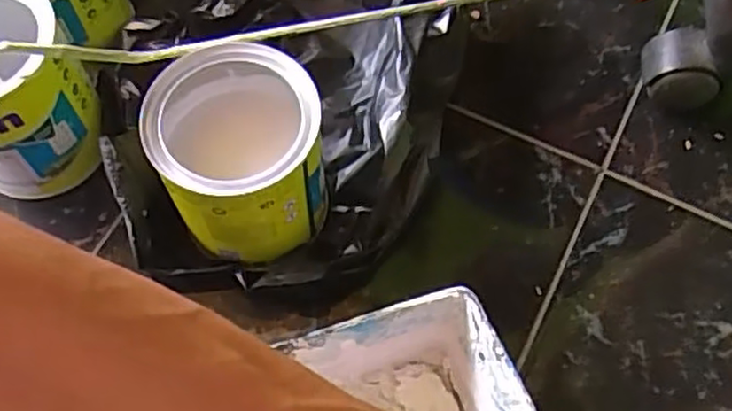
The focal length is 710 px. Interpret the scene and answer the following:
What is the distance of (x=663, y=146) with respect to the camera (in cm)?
54.9

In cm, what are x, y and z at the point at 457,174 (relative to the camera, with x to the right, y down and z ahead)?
(6.9, -2.3, 53.9)

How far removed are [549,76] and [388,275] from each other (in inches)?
8.37

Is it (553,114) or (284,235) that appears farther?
(553,114)

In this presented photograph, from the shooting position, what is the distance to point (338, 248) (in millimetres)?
491

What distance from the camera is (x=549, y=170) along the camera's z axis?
53.6cm

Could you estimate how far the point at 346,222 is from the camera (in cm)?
49.9

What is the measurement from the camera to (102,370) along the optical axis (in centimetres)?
22.7

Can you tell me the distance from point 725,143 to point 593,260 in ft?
0.490

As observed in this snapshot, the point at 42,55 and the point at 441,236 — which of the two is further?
the point at 441,236

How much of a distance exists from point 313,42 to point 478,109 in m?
0.142

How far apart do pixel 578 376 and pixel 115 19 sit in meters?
0.438

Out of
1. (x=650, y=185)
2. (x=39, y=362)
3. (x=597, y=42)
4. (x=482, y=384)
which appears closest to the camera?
(x=39, y=362)

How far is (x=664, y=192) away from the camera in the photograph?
1.748 ft

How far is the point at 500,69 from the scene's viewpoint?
1.894ft

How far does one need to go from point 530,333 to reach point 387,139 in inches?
6.45

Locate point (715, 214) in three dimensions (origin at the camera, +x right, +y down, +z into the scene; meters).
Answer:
(0.255, 0.007, 0.525)

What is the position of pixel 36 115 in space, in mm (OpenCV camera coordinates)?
(-214, -58, 452)

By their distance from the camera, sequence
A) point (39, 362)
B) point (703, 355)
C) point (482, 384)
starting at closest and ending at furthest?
1. point (39, 362)
2. point (482, 384)
3. point (703, 355)

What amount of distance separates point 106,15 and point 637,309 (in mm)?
450

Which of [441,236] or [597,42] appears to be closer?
[441,236]

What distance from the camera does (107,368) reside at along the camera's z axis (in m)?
0.227

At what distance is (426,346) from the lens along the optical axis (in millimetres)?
462
